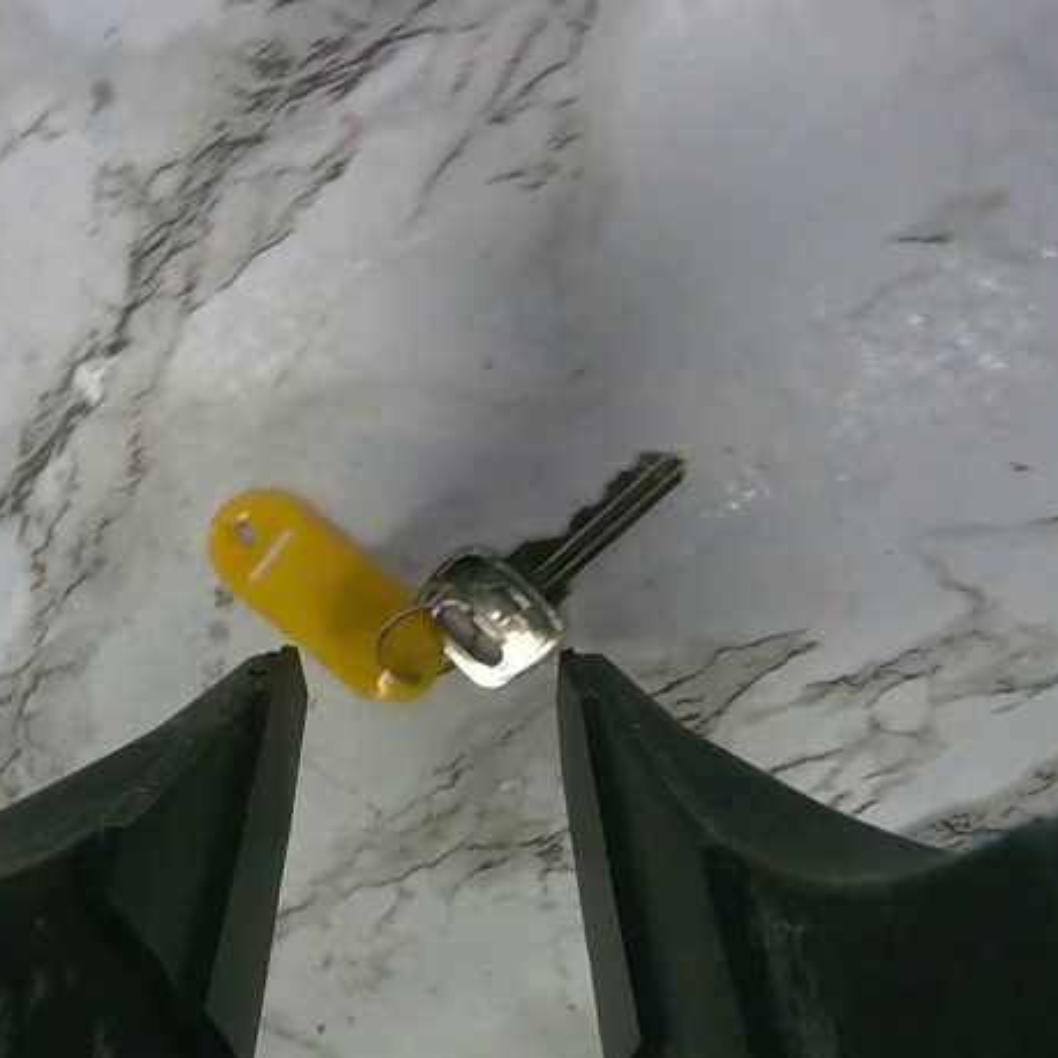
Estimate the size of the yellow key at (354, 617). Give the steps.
Actual span ≈ 4.9 cm
Edge pixels: (223, 509), (433, 682)
Apparent span = √((433 − 223)² + (682 − 509)²) = 272 px
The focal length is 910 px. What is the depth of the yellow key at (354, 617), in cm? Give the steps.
Depth = focal length × actual span / apparent span = 910 × 4.9 / 272 = 16.4 cm
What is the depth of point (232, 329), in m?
0.148
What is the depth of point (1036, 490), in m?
0.136
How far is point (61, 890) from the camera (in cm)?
6.3
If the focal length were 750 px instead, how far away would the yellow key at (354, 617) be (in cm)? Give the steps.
Depth = focal length × actual span / apparent span = 750 × 4.9 / 272 = 13.5 cm
